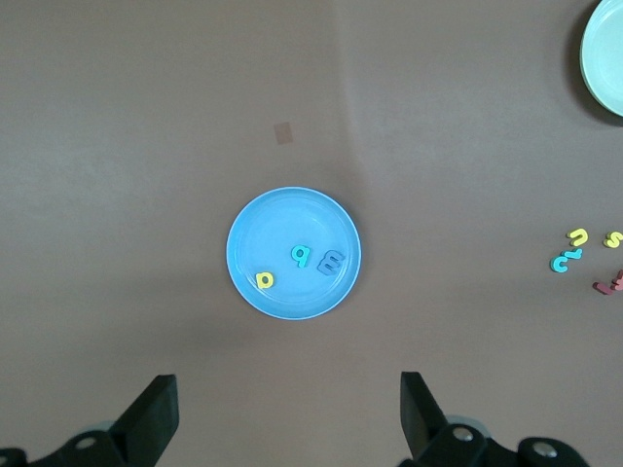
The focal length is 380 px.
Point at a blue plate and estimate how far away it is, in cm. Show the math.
Position in the image: (293, 242)
Edges: (227, 253), (360, 253)
Apparent size = 360 - 227 = 133 px
Physical size ≈ 19.6 cm
Distance = focal length × physical size / apparent size = 380 × 19.6 / 133 = 56.0 cm
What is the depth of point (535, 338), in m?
0.59
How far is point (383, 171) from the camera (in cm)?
56.2
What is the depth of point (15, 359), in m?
0.60
